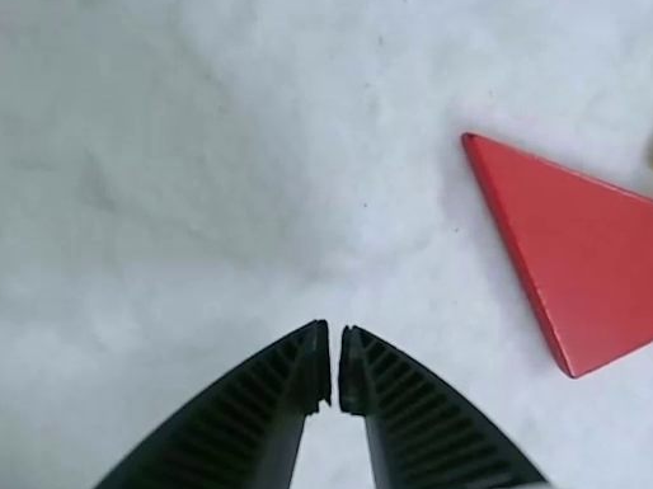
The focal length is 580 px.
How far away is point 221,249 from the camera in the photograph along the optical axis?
14.9 cm

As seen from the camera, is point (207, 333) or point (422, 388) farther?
point (207, 333)

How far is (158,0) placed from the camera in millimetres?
139

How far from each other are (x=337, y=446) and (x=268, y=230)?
62 millimetres

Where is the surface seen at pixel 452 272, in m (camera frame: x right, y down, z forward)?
(0.034, 0.007, 0.154)

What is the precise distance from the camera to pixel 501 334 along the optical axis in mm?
157

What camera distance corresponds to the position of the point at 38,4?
136mm

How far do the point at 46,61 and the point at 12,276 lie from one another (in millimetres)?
54

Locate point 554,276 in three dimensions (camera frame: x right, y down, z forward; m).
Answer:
(0.059, 0.008, 0.149)

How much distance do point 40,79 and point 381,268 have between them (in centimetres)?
9.5

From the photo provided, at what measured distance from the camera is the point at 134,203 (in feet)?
0.479

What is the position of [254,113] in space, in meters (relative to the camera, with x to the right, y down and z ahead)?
(-0.018, -0.032, 0.144)

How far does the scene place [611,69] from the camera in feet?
0.485

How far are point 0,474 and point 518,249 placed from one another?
0.148 m

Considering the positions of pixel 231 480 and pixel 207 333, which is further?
pixel 207 333

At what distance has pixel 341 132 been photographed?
0.480 feet

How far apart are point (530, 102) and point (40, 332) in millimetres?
139

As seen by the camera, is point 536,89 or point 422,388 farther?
point 536,89

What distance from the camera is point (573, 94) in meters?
0.148

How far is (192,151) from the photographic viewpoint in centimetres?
14.4

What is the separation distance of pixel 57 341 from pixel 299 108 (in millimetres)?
86
